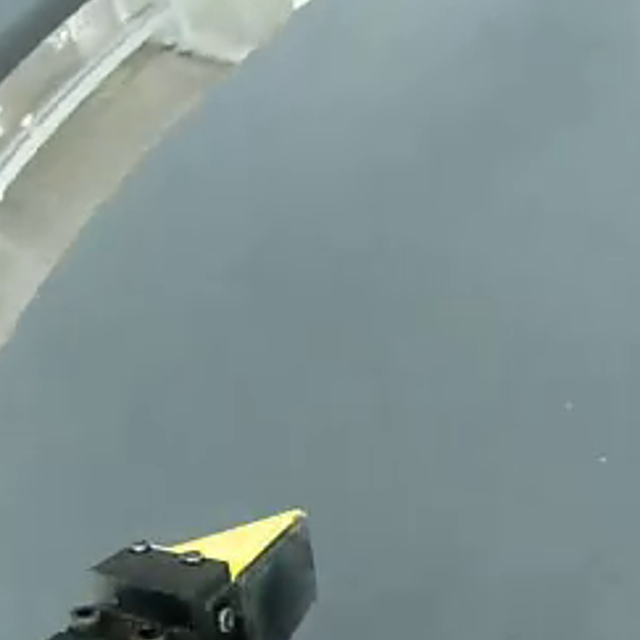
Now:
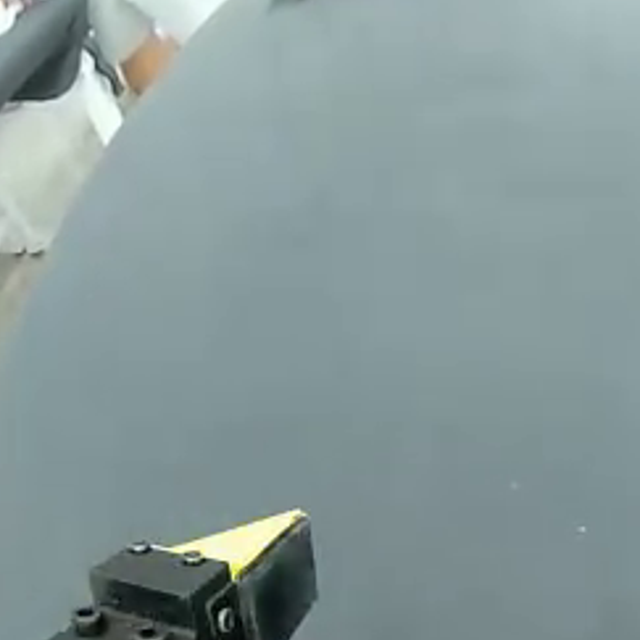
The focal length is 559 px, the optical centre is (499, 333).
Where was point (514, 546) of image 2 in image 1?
[553, 441]
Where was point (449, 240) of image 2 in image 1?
[593, 190]
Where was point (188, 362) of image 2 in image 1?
[346, 202]
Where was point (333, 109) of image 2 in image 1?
[532, 40]
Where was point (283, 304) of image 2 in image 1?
[442, 186]
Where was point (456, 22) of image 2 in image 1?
out of view
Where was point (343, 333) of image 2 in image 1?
[484, 228]
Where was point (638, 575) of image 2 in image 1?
[634, 503]
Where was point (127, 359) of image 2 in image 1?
[292, 181]
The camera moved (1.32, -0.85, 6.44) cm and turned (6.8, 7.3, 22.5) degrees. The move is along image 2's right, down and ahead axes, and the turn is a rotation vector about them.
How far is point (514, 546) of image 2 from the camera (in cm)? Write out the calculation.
Same point in image 1: (553, 441)
Lens distortion: too large to triangulate
Depth: about 24.0 cm
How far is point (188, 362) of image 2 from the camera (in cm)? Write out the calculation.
Same point in image 1: (346, 202)
Lens distortion: too large to triangulate
Depth: about 28.9 cm
